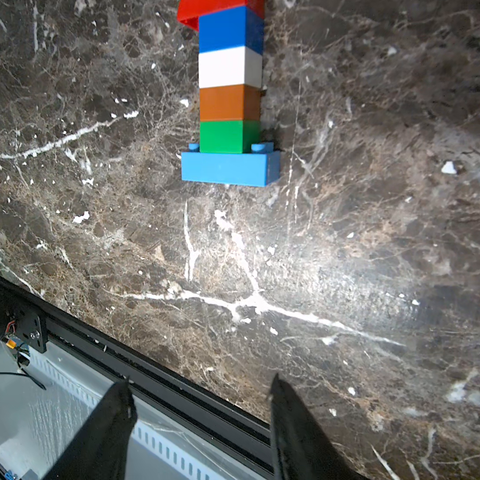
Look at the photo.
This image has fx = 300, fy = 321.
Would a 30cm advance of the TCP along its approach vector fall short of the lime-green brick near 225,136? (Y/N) N
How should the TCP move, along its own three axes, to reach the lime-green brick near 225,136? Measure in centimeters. Right: 1.7cm; up: 4.9cm; forward: 13.4cm
